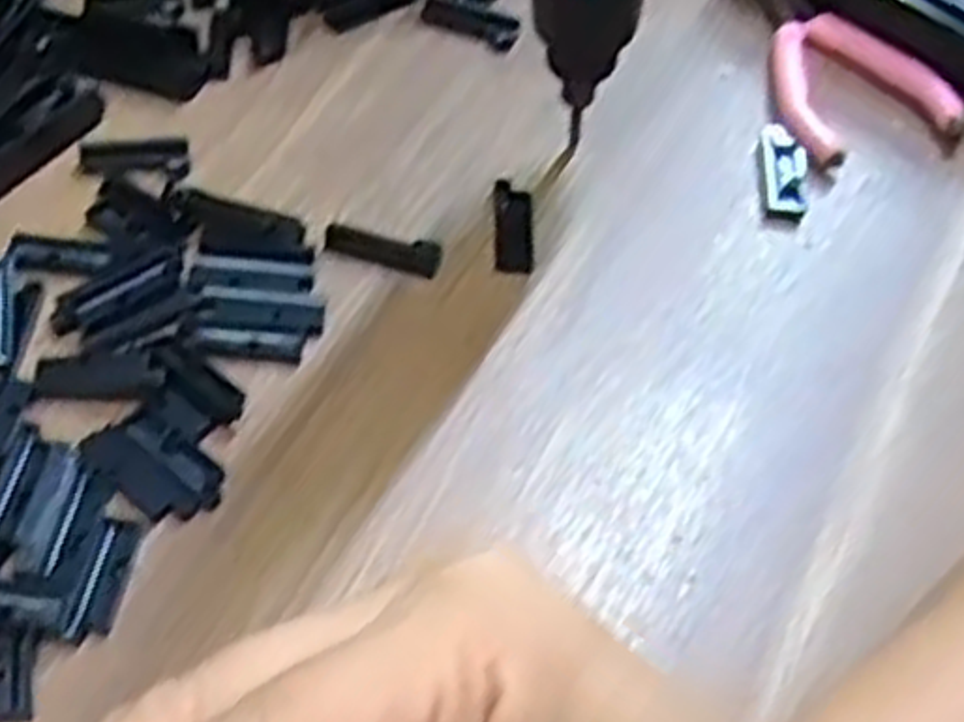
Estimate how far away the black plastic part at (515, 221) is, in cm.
39.0
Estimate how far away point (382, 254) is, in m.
0.381
